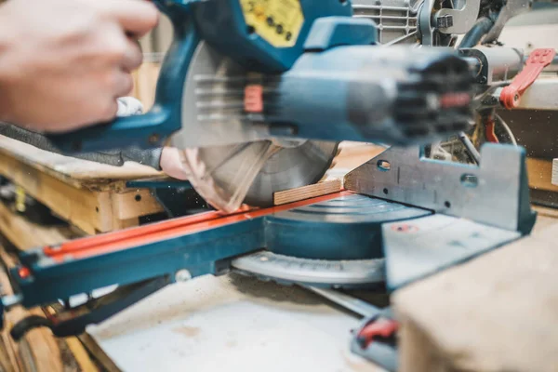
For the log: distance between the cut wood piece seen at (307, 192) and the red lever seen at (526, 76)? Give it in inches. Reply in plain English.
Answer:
In the real scene, the cut wood piece seen at (307, 192) and the red lever seen at (526, 76) are separated by 16.3 inches, point to point.
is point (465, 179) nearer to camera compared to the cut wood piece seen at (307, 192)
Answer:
yes
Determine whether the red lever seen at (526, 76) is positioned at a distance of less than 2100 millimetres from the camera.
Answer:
yes
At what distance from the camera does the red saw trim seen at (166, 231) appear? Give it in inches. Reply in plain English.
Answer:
The red saw trim seen at (166, 231) has a depth from the camera of 31.5 inches.
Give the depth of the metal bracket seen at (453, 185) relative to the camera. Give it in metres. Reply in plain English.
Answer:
From where the picture was taken, the metal bracket seen at (453, 185) is about 0.806 metres away.
